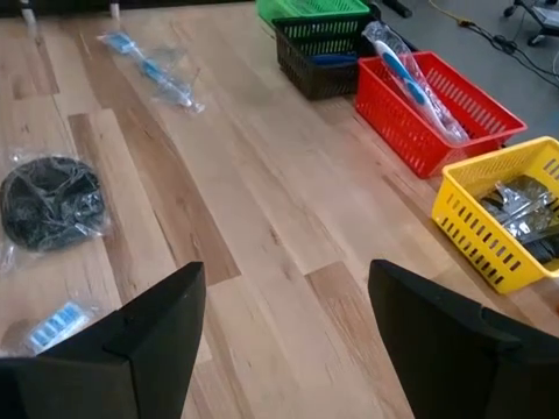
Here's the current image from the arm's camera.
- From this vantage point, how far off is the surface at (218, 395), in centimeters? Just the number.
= 23.1
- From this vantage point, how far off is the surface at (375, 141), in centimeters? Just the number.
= 42.6
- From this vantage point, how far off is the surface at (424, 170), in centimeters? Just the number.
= 39.0
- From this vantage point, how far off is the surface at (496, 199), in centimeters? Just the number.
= 37.1
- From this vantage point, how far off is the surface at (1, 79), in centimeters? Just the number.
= 38.2
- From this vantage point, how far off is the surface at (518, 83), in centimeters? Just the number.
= 253.3
